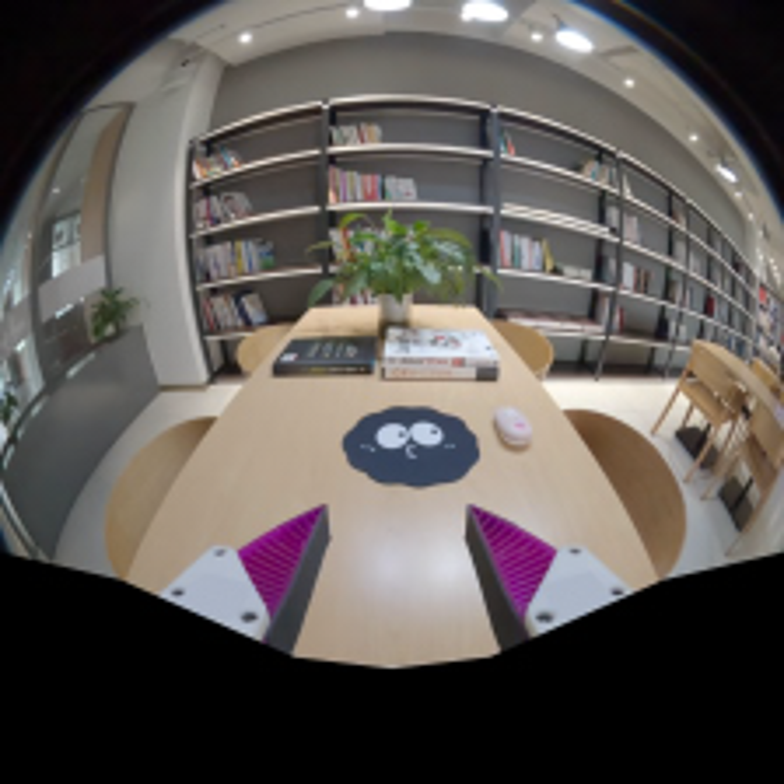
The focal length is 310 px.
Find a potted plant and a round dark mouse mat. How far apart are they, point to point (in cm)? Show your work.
Potted plant: at (397, 257), depth ≈ 73.6 cm
Round dark mouse mat: at (411, 446), depth ≈ 48.6 cm
Difference across the image ≈ 43.2 cm
Depth difference = 73.6 − 48.6 = 25.0 cm
Distance = √(difference across the image² + depth difference²) = √(43.2² + 25.0²) = 49.9 cm
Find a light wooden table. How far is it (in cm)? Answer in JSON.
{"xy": [211, 456], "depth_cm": 45.4}
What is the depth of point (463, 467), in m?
0.443
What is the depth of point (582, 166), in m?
1.489
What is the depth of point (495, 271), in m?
1.850
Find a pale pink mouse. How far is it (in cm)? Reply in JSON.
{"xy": [516, 428], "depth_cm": 46.9}
